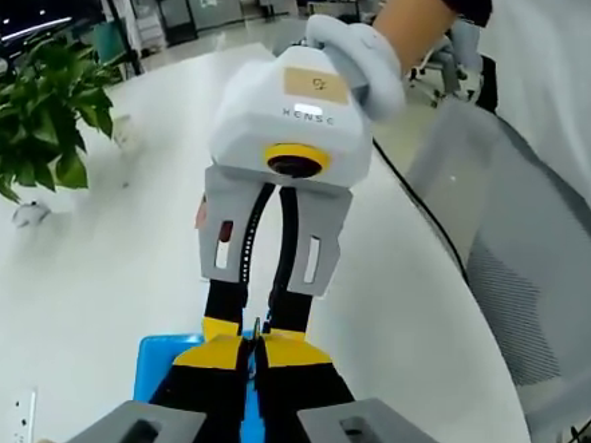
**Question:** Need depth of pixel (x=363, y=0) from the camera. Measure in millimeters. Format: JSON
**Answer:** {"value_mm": 3800}

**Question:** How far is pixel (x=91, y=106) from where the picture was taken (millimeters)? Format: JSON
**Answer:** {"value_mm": 354}

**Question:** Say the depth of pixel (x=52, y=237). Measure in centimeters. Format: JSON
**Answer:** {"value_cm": 40.3}

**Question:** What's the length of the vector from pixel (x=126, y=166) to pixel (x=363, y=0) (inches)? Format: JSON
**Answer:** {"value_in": 207.6}

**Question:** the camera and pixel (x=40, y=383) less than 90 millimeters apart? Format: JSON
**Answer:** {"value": false}

